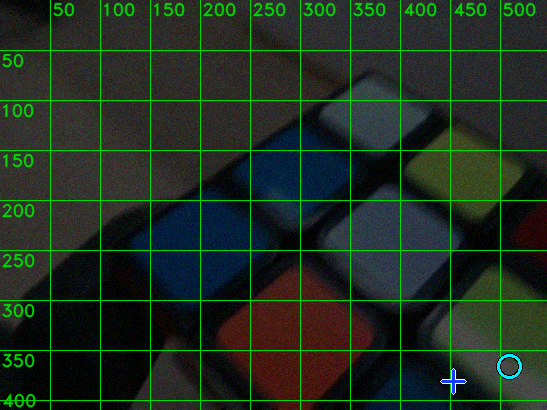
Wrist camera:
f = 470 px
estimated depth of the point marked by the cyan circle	6 cm
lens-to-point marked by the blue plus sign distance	6 cm
